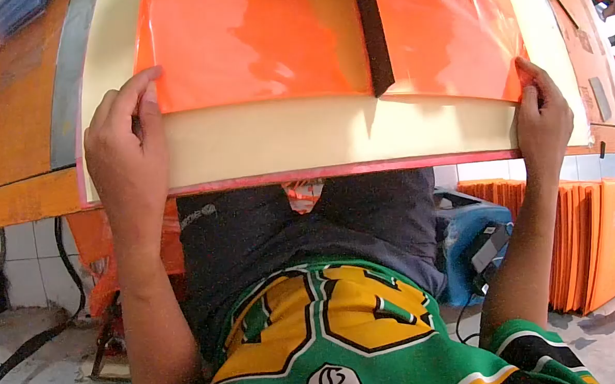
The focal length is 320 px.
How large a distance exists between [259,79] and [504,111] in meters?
0.297

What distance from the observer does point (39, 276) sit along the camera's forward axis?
105.0 centimetres

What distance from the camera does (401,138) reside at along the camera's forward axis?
0.313 metres

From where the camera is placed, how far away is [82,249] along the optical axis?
984 millimetres

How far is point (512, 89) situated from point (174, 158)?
0.412m

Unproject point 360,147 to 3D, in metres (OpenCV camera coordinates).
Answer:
(0.052, -0.044, 0.308)

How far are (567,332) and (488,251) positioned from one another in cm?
33.3

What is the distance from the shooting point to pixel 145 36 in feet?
0.881

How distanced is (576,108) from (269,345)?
1.830 feet

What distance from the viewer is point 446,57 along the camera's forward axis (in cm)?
32.7

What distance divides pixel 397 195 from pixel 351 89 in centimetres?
20.2

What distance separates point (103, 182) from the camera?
0.785 feet

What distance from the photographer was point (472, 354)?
236 mm

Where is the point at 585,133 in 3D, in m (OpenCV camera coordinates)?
(0.448, -0.102, 0.362)

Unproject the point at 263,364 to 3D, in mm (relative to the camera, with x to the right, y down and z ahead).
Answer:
(-44, 164, 271)

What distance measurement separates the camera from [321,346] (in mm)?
276

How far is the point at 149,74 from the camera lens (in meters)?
0.256
